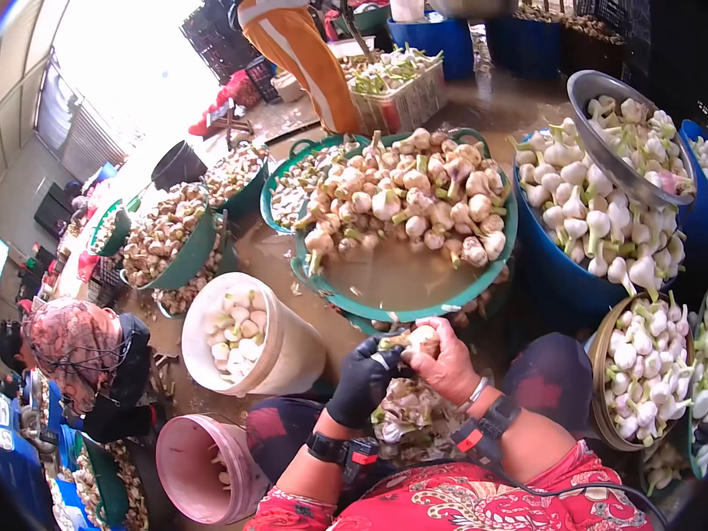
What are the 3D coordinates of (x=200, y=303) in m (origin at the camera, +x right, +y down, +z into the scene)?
(-0.440, 0.112, 0.687)

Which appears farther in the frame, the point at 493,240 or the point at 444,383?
the point at 493,240

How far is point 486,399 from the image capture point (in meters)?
0.28

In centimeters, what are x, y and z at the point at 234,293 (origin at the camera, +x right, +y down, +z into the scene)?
(-34.0, 8.1, 72.3)

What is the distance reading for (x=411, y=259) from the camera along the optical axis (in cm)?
56.8

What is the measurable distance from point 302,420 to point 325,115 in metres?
1.11

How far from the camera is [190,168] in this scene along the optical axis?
1323mm

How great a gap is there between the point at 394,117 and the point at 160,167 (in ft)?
4.73

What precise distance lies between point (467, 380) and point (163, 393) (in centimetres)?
134.9

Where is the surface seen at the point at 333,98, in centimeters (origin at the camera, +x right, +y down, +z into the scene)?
(-7.9, -65.4, 91.8)

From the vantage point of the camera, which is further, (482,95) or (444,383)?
(482,95)

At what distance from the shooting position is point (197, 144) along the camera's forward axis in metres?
2.79

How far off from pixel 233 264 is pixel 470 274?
98.6cm

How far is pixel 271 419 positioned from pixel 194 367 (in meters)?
0.35

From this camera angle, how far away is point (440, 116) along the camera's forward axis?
1240mm

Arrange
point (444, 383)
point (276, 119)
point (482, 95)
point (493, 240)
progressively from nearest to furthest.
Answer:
point (444, 383)
point (493, 240)
point (482, 95)
point (276, 119)

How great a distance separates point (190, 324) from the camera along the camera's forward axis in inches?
25.89

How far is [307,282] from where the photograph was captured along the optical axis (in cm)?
56.6

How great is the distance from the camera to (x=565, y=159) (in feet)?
1.45

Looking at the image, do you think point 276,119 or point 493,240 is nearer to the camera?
point 493,240

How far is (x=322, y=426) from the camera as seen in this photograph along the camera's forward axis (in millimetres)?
313

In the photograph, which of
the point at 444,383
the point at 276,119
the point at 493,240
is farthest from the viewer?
the point at 276,119

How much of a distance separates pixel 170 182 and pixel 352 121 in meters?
1.16
